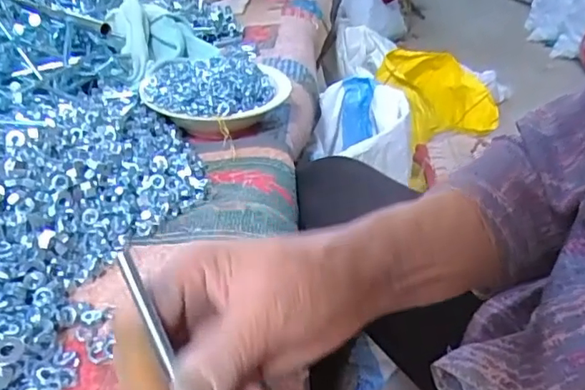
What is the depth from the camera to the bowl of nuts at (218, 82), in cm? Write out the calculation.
Edges: (139, 87), (279, 86)
Actual size across the view ~ 16.5 cm
Size in the image = sqrt((279 - 139)**2 + (87 - 86)**2) = 140 px
Focal length ~ 550 px
Distance = focal length * actual size / size in the image = 550 * 16.5 / 140 = 64.8 cm
